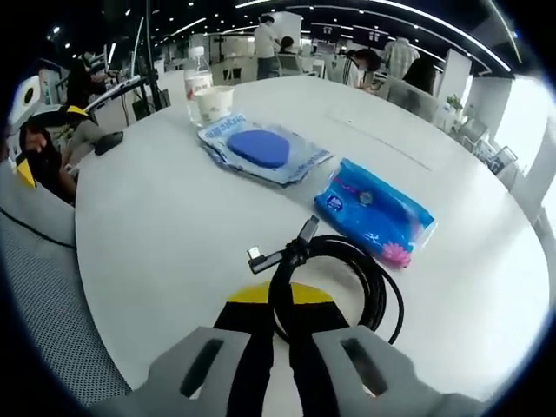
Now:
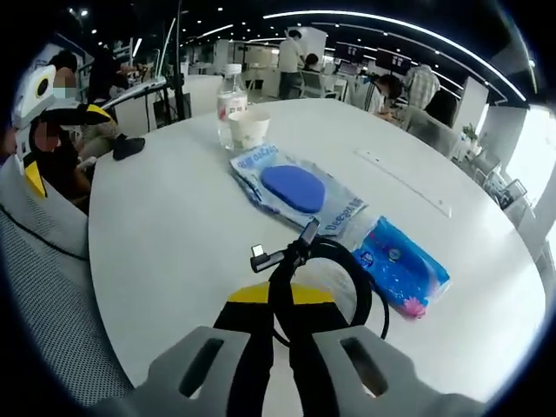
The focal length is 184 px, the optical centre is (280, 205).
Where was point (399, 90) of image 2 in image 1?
[377, 65]
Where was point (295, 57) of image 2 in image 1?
[270, 42]
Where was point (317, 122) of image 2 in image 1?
[289, 95]
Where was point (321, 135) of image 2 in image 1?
[292, 105]
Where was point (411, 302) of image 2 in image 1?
[392, 248]
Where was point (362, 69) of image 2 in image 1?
[341, 49]
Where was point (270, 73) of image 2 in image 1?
[247, 60]
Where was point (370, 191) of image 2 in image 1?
[340, 147]
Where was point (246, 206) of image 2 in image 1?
[214, 170]
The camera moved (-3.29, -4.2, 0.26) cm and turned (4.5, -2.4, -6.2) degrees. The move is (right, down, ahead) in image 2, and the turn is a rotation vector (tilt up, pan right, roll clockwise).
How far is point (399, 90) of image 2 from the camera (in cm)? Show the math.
Same point in image 1: (377, 65)
Lens distortion: too large to triangulate
Depth by eye ≈ 122.2 cm
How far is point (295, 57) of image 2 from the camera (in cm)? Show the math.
Same point in image 1: (270, 42)
Lens distortion: too large to triangulate
Depth by eye ≈ 249.3 cm
